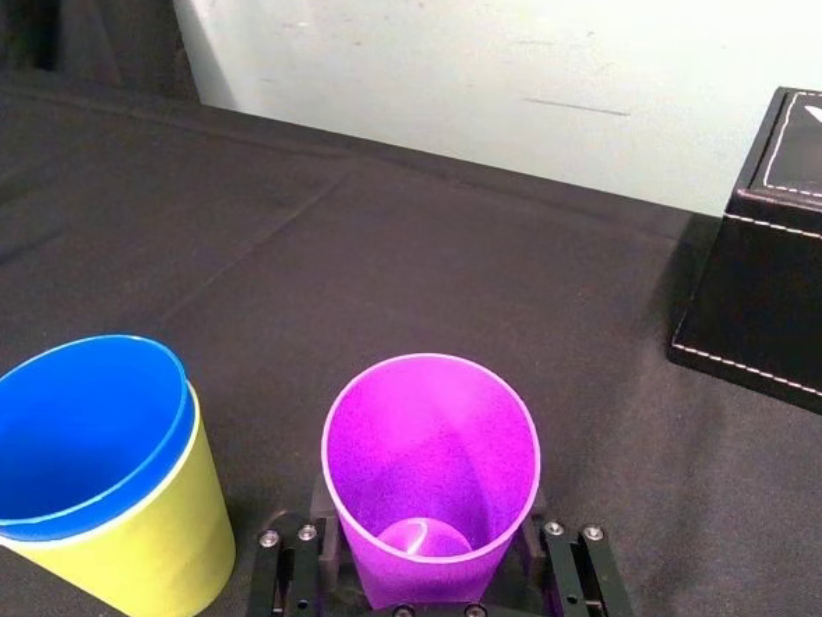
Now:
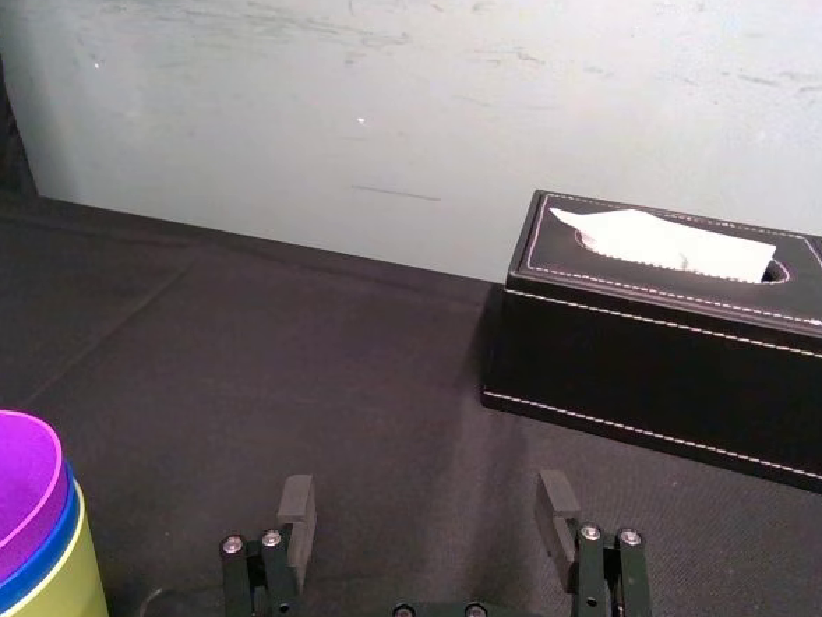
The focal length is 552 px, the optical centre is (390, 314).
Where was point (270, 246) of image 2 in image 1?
[428, 159]
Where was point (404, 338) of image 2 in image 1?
[574, 271]
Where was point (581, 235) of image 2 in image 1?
out of view
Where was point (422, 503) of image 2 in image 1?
[581, 466]
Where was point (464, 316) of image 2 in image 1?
[651, 250]
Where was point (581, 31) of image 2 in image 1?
out of view
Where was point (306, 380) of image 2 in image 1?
[456, 308]
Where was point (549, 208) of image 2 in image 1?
[802, 108]
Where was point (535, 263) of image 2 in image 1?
[775, 180]
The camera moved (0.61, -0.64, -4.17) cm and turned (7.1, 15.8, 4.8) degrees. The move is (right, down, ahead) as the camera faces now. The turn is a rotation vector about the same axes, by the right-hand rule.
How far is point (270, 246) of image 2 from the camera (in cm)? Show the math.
Same point in image 1: (428, 159)
Lens distortion: small
Without the rotation = (428, 159) rotated by (-7.1, -15.8, -4.8) degrees = (265, 232)
Disparity in y = 232 - 246 = -14 px
Pixels from centre = 232 - 314 = -82 px
Depth = (focal length * move down - pixels from centre * move ahead) / disparity = (552 * (-0.64) - (-82) * (-4.17)) / (-14) = (-353.28 - 341.94) / (-14) = -695.22 / (-14) = 49.7 cm
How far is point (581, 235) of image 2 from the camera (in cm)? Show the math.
Same point in image 1: out of view, so can't triangulate
Estimated depth: about 32.3 cm
